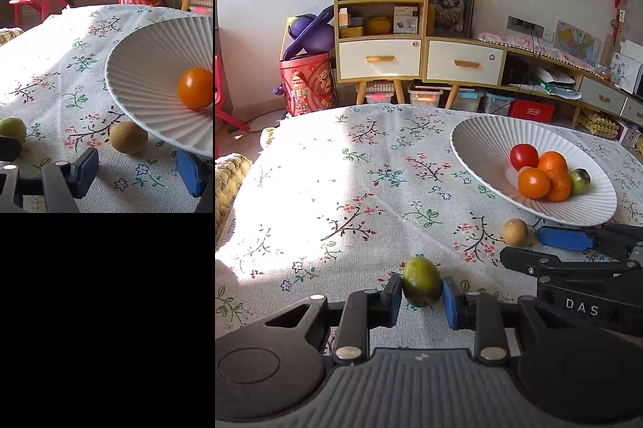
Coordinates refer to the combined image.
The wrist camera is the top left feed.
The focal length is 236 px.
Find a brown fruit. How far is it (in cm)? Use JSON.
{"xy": [128, 137], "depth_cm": 15.7}
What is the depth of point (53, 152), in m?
0.17
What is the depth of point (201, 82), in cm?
16.4
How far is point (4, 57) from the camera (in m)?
0.31
